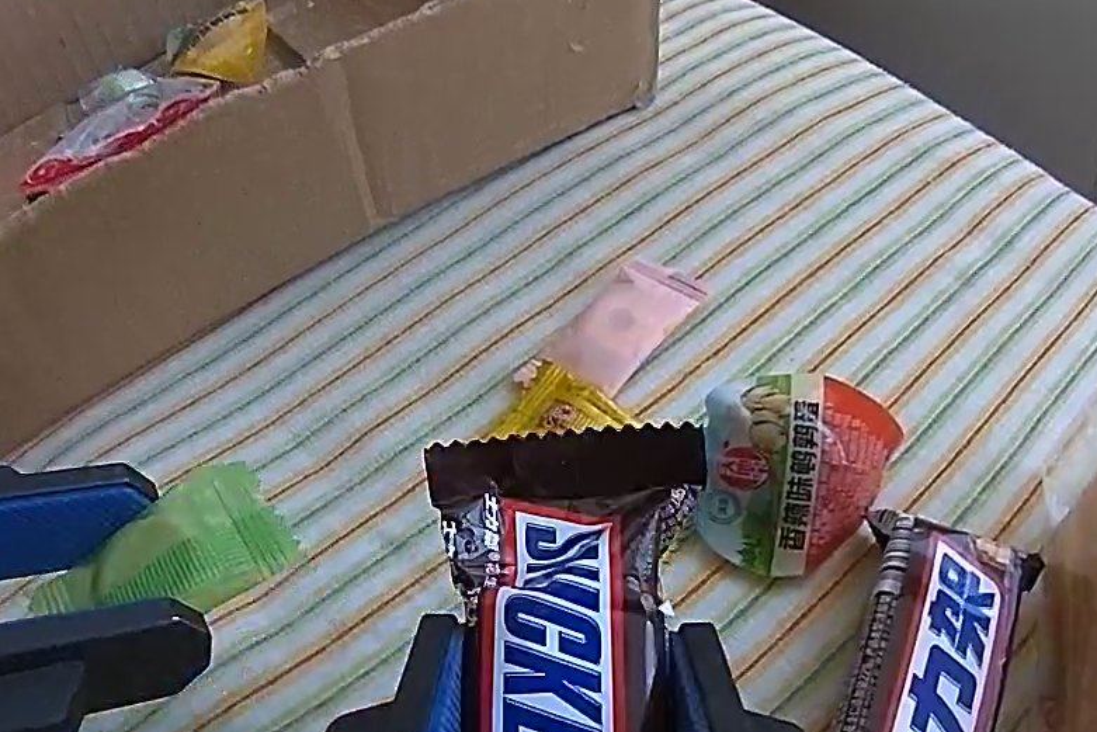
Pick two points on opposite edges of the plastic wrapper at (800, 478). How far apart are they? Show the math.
Physical span ≈ 4.0 cm
Edge pixels: (793, 575), (808, 373)
Span in the image = √((808 - 793)² + (575 - 373)²) = 203 px
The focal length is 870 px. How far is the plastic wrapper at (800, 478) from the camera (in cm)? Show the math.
Distance from the camera = focal length · physical span / span in the image = 870 · 4.0 / 203 = 17.1 cm
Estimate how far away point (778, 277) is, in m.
0.208
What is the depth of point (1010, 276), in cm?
20.5
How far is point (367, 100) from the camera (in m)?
0.185
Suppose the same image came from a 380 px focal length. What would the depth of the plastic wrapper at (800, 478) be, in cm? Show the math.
Distance from the camera = focal length · physical span / span in the image = 380 · 4.0 / 203 = 7.5 cm
